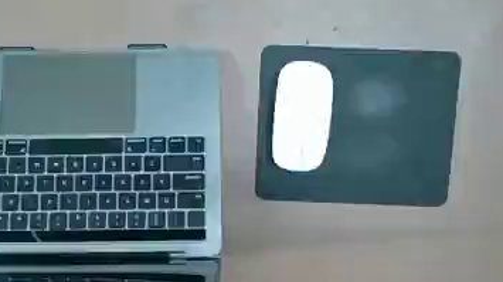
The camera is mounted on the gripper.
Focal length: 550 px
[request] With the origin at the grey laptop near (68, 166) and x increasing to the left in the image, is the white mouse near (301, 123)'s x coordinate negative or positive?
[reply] negative
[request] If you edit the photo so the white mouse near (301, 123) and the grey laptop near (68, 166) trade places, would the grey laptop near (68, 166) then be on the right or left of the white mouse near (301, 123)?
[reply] right
